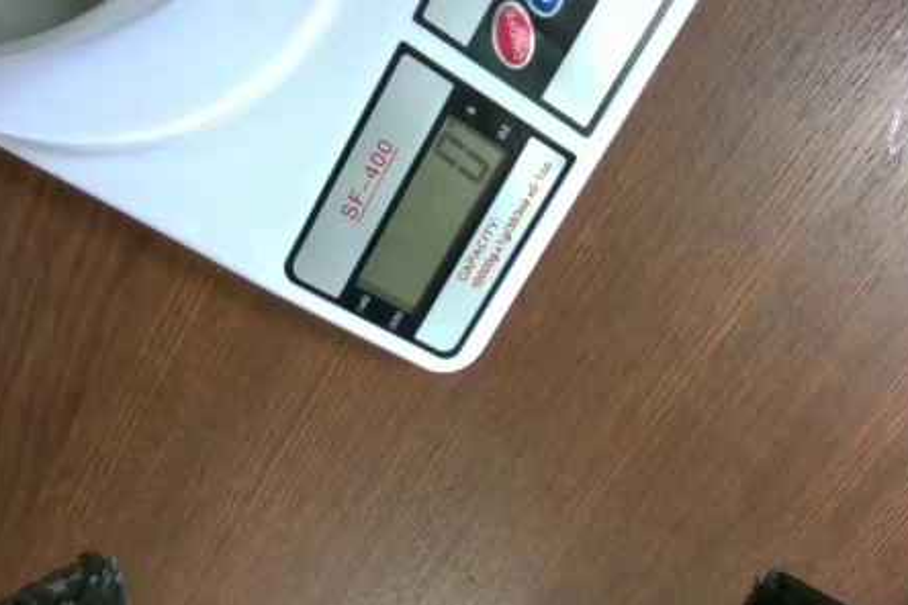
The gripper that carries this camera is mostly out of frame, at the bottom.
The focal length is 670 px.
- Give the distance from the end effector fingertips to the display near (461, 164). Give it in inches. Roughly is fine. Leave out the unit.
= 5
